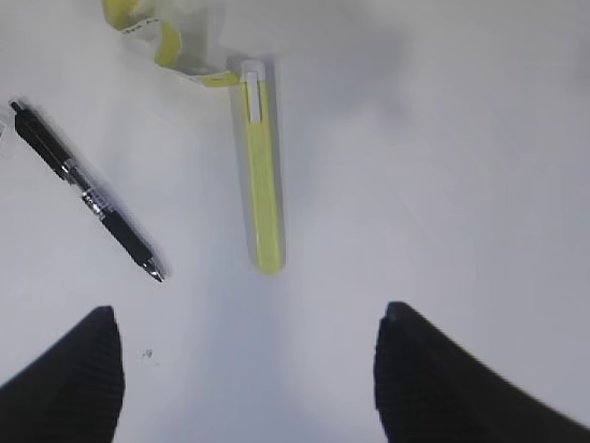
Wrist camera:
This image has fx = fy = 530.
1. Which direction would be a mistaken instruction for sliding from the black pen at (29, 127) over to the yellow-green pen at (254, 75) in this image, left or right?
left
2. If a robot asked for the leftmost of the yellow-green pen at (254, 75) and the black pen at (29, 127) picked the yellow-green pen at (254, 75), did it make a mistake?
yes
